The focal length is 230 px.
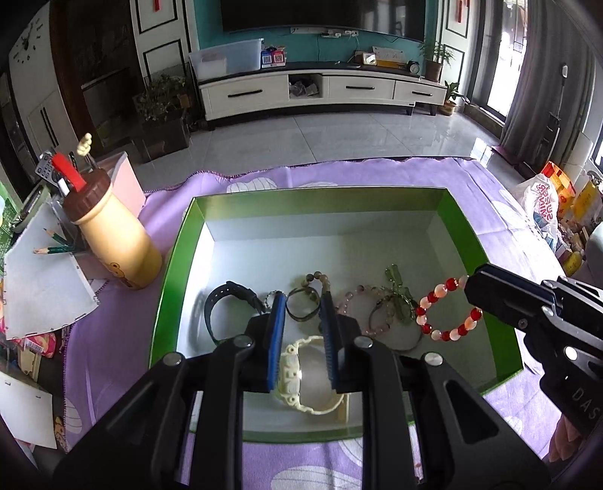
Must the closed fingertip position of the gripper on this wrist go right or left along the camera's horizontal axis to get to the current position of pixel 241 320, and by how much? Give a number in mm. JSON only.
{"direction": "left", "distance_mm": 58}

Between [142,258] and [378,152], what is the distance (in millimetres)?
1328

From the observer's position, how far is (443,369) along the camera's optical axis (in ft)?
0.191

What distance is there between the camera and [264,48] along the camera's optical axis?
124.3cm

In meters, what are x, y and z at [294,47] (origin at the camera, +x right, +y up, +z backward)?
(-0.051, 1.489, -1.348)

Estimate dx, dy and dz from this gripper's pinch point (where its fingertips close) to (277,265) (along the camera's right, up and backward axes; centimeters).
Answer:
(-2.6, 0.6, -11.9)

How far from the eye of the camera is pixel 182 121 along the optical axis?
1204mm

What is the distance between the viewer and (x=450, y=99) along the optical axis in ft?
5.721

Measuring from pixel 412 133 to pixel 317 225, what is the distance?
1.626 m

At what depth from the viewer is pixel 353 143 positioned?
1305mm

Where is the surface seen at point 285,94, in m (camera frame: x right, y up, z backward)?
(-0.112, 1.013, -1.391)

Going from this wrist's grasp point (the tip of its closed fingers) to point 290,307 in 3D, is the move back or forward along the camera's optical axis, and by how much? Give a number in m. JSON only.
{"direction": "forward", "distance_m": 0.088}

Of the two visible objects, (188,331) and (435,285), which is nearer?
(188,331)

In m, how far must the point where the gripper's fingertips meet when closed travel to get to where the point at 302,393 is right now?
0.101

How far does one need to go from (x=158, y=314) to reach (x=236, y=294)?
9.1cm

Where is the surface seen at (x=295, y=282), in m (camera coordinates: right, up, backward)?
(-0.006, -0.045, -0.235)

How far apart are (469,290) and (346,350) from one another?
0.245 feet

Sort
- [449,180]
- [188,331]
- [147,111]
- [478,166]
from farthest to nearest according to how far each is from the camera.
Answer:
[147,111]
[478,166]
[449,180]
[188,331]

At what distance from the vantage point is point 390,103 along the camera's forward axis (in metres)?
1.559

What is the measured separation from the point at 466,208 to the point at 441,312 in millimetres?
205

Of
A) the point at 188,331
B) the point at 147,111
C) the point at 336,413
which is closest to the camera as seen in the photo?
the point at 336,413

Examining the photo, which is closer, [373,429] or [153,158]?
[373,429]

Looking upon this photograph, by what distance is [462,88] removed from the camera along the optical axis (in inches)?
66.53

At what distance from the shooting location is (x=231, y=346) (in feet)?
0.246

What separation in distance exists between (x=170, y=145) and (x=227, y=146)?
422 millimetres

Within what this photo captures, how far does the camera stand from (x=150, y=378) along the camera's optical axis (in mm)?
53

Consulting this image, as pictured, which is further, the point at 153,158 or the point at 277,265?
the point at 153,158
